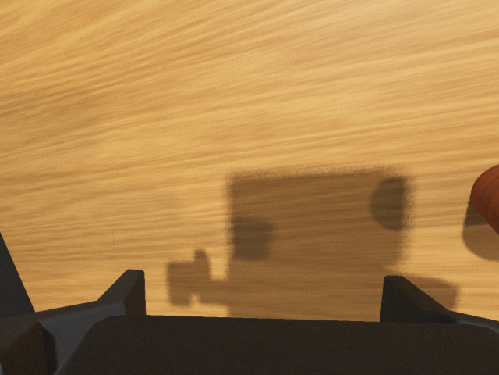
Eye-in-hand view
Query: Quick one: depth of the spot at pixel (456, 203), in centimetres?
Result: 15.6 centimeters.
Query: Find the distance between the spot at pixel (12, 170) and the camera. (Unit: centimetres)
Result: 22.2 centimeters.
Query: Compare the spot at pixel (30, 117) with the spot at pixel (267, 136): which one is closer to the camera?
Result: The spot at pixel (267, 136).
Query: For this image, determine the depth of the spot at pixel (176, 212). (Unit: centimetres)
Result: 19.7 centimeters.
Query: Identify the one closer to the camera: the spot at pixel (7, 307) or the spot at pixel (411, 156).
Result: The spot at pixel (411, 156).
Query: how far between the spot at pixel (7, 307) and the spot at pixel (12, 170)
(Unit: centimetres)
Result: 46.5 centimeters.
